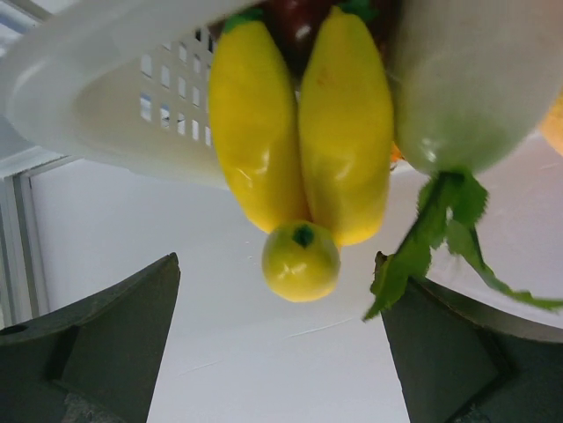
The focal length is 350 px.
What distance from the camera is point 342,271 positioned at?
11.73 inches

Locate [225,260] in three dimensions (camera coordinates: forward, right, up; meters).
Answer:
(0.328, -0.052, -0.046)

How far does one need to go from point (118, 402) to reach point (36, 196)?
39.3 centimetres

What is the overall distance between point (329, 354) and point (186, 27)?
0.289m

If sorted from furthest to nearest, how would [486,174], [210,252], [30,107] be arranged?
[210,252]
[486,174]
[30,107]

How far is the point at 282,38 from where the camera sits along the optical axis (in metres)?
0.109

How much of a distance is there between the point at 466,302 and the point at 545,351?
3.9cm

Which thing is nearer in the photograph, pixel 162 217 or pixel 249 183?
pixel 249 183

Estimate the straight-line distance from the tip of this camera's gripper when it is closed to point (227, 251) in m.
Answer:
0.186

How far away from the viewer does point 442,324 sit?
0.283 ft

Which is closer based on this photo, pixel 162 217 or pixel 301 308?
pixel 301 308

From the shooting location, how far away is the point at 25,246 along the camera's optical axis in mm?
377

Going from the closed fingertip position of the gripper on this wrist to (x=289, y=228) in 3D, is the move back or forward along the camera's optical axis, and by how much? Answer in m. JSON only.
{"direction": "back", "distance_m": 0.024}

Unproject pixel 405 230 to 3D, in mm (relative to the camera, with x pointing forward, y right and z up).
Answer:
(285, 105, -15)

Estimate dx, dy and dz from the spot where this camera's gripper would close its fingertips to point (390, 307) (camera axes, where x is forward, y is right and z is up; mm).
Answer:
(-23, 42, -14)

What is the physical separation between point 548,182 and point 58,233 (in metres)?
0.470

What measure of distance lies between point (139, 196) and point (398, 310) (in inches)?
12.09

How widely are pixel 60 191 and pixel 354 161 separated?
0.385 metres

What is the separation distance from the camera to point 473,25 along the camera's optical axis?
99 millimetres

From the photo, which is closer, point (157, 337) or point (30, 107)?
point (30, 107)

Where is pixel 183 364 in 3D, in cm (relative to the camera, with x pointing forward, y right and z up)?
(33.3, -9.4, -14.8)

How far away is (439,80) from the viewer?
105mm

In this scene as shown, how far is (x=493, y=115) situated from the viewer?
0.347 ft

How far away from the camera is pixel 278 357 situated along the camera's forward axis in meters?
0.307

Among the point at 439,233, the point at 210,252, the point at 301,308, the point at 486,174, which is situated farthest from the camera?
the point at 210,252

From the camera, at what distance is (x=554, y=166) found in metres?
0.254

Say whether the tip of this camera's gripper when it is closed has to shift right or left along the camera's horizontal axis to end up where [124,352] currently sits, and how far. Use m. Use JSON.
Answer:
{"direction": "left", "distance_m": 0.042}
